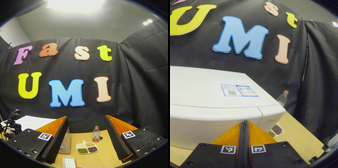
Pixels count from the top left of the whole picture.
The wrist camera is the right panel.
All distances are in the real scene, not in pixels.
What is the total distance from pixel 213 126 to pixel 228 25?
0.57 metres

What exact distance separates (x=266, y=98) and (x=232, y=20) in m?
0.56

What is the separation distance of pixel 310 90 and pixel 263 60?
655 mm

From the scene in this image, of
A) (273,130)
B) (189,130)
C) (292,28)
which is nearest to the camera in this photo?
(189,130)

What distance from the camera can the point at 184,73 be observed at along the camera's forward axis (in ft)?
0.69

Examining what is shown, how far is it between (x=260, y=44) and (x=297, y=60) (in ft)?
1.65

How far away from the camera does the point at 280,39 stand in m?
0.62

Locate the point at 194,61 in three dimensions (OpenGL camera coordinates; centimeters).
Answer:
(-33.7, 15.2, -38.8)

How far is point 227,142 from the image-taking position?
7.4 cm

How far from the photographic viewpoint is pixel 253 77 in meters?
0.62

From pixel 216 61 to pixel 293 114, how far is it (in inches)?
41.89

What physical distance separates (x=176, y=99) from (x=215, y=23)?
51.8 centimetres

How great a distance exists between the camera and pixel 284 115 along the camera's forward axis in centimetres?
58.3

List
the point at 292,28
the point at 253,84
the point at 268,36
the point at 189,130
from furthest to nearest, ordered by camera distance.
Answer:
the point at 292,28
the point at 268,36
the point at 253,84
the point at 189,130

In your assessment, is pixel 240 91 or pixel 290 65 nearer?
pixel 240 91

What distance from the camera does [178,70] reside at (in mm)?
218

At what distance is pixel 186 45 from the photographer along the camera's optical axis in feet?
1.04

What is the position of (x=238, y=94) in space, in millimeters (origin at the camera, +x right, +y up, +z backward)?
(-37, -29, -202)

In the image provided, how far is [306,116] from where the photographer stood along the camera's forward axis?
2.554 feet

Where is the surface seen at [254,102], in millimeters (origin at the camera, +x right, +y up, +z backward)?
(2, -48, -186)

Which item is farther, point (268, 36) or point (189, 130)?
point (268, 36)

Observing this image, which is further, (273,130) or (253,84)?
(273,130)

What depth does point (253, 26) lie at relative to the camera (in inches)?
18.56
